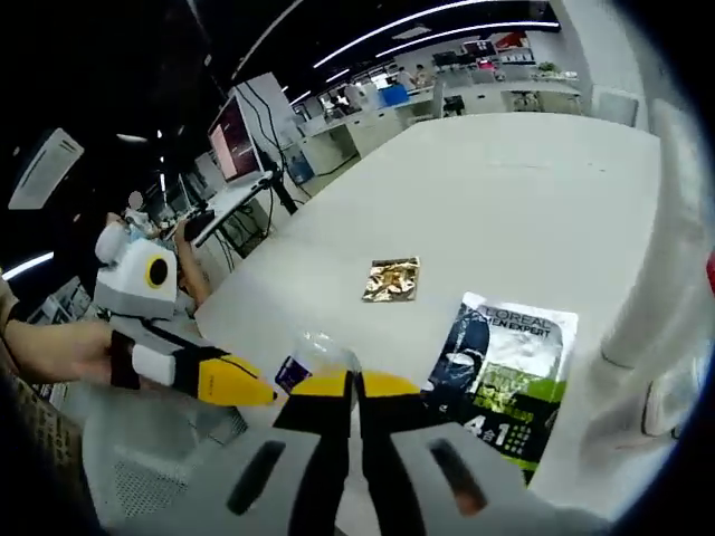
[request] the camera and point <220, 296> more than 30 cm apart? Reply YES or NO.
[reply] YES.
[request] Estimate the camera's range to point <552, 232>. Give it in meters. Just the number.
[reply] 0.211
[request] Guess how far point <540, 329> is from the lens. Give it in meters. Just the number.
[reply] 0.149
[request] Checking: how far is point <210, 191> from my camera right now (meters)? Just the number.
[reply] 4.015
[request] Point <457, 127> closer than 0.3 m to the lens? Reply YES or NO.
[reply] NO.
